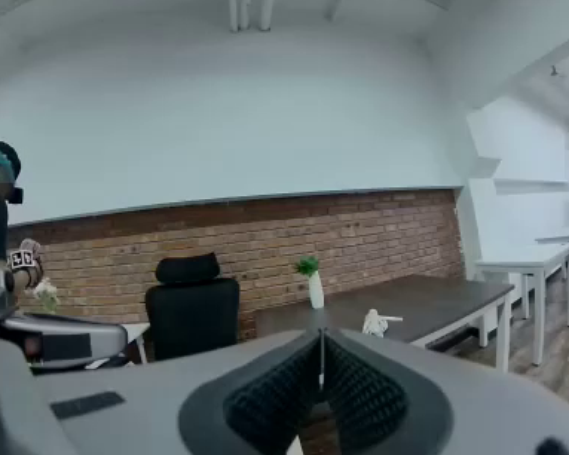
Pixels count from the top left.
From where the picture was taken, the surface at (367, 301) is about 1.12 m away.
Straight-line distance, the surface at (251, 173) to the surface at (367, 301): 0.98 m.
The estimated depth of the surface at (434, 323) from the camera is 0.66 m.
The camera depth at the surface at (462, 217) is 1.60 m.
